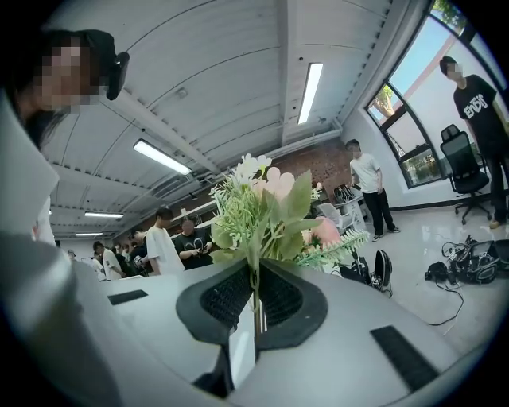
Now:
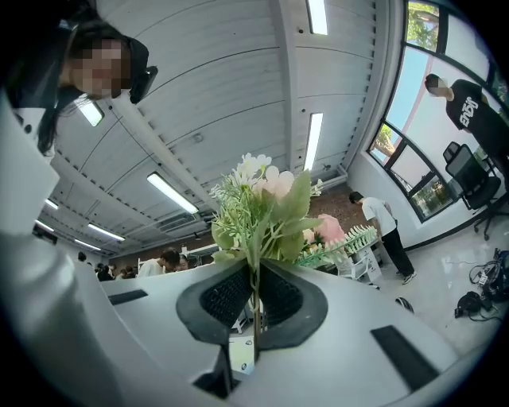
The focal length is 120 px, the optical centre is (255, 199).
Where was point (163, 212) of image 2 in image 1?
[155, 178]
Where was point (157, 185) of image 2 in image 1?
[144, 152]
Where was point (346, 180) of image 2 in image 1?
[340, 134]
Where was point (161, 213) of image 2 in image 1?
[154, 180]
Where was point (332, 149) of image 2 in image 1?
[329, 101]
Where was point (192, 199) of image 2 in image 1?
[183, 159]
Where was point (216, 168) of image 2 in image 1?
[205, 123]
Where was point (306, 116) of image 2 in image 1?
[304, 65]
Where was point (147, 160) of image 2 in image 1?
[129, 128]
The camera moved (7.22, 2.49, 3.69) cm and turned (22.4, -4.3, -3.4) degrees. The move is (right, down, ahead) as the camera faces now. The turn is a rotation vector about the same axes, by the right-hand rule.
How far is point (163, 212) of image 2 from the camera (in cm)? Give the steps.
Same point in image 1: (155, 178)
Lens distortion: too large to triangulate
Depth ≈ 262.6 cm
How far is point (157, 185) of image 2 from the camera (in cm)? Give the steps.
Same point in image 1: (144, 152)
Lens distortion: too large to triangulate
Depth ≈ 152.6 cm
